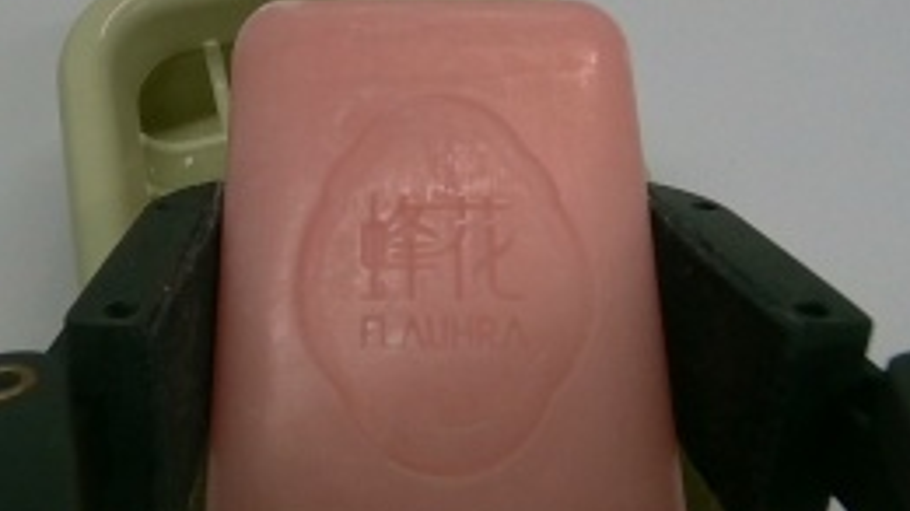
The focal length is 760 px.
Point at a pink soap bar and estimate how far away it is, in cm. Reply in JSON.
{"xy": [446, 467], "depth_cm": 6.9}
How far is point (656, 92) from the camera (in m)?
0.160
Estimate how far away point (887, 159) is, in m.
0.154
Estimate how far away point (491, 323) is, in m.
0.073
